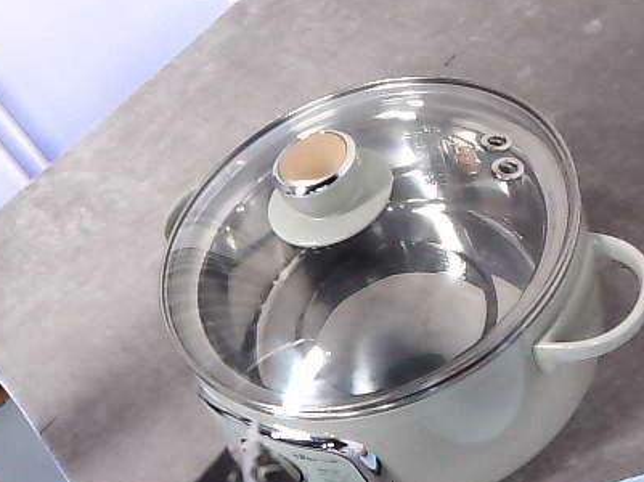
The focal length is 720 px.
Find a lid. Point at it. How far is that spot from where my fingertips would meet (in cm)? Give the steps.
Where the fingertips would meet: at (246, 463), depth ≈ 13.4 cm
Lid: at (407, 285), depth ≈ 51.1 cm
Forward = object depth - fingertip depth = 51.1 - 13.4 = 37.7 cm
Right of the fingertips ≈ 11.3 cm
Down from the fingertips ≈ -5.3 cm
Distance = √(forward² + right² + down²) = √(37.7² + 11.3² + (-5.3)²) = 39.7 cm
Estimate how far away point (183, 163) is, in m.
0.750
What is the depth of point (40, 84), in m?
1.626
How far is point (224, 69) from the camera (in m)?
0.823
